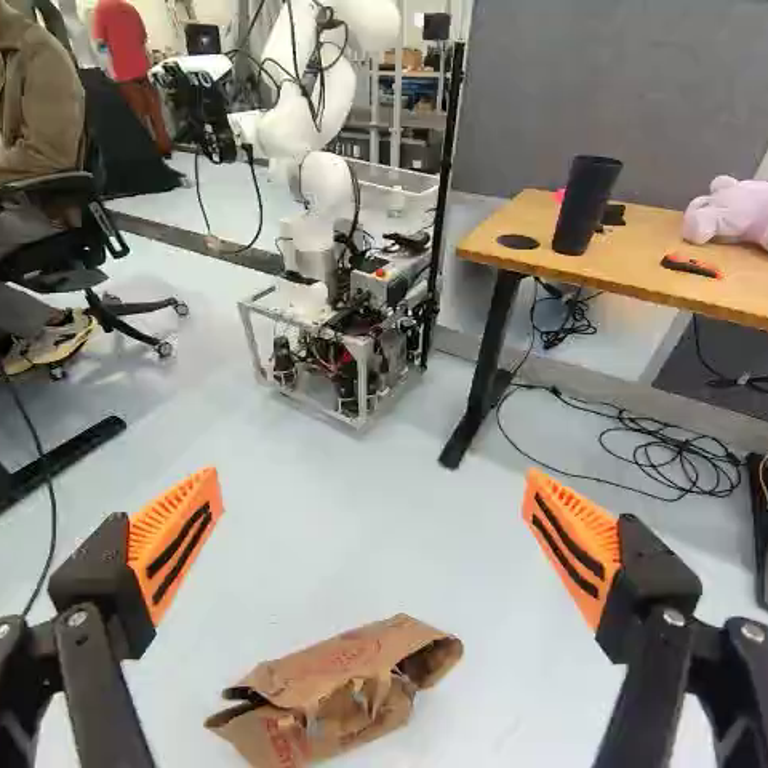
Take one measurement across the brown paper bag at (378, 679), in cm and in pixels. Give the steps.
True size ≈ 37.6 cm
Edges: (223, 736), (462, 649)
Apparent size = √((462 − 223)² + (736 − 649)²) = 254 px
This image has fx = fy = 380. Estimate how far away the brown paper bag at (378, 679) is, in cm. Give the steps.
Distance = focal length × true size / apparent size = 380 × 37.6 / 254 = 56.3 cm
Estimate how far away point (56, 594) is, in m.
0.108
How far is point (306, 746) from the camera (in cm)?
65.9
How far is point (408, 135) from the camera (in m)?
3.374
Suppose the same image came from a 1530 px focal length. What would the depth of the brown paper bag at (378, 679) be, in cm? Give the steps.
Distance = focal length × true size / apparent size = 1530 × 37.6 / 254 = 226.5 cm
